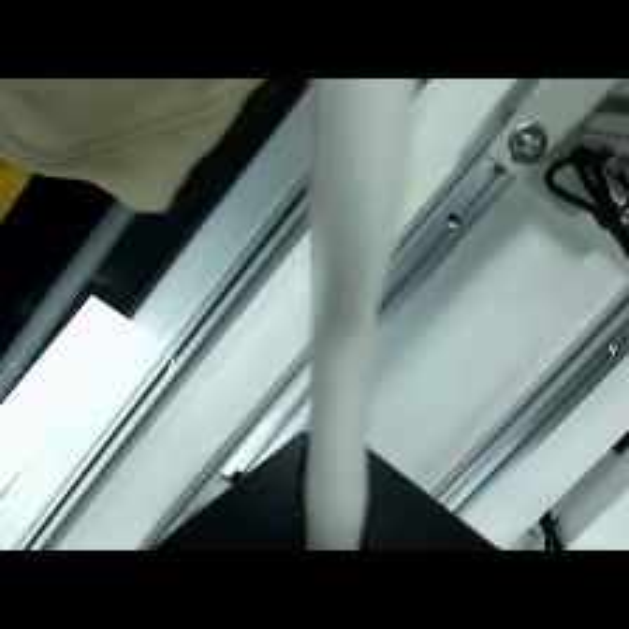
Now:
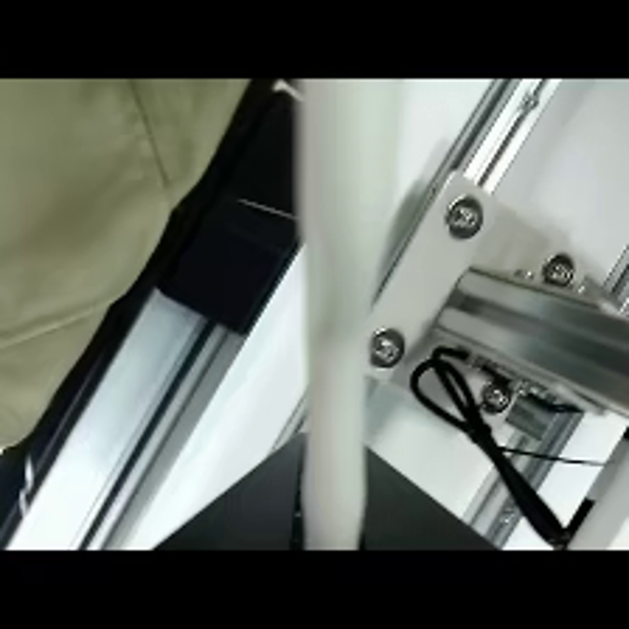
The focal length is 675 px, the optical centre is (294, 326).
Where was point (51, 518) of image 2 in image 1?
[198, 254]
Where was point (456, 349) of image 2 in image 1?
[597, 145]
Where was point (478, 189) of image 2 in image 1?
out of view
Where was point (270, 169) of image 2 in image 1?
out of view
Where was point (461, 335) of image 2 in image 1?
[605, 125]
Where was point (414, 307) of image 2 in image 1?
[560, 99]
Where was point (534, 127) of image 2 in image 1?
out of view
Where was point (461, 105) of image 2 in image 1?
out of view
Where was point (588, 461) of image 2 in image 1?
out of view
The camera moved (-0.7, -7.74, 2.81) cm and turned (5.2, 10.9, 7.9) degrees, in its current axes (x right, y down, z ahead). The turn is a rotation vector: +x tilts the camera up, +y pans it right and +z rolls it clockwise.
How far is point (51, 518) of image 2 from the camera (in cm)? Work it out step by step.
Same point in image 1: (198, 254)
Lens distortion: small
With the camera's turn undone = (198, 254) rotated by (-5.2, -10.9, -7.9) degrees = (58, 337)
Shift in y = 337 − 518 = -181 px
Pixels from centre = 337 − 326 = 11 px
Depth = (focal length × move down − pixels from centre × move ahead) ÷ shift = (675 × (-7.74) − 11 × 2.81) ÷ (-181) = (-5224.5 − 30.91) ÷ (-181) = -5255.41 ÷ (-181) = 29.0 cm
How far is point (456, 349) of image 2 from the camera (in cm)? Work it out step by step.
Same point in image 1: (597, 145)
Lens distortion: small
With the camera's turn undone = (597, 145) rotated by (-5.2, -10.9, -7.9) degrees = (428, 190)
Shift in y = 190 − 349 = -159 px
Pixels from centre = 190 − 326 = -136 px
Depth = (focal length × move down − pixels from centre × move ahead) ÷ shift = (675 × (-7.74) − (-136) × 2.81) ÷ (-159) = (-5224.5 − (-382.16)) ÷ (-159) = -4842.34 ÷ (-159) = 30.5 cm
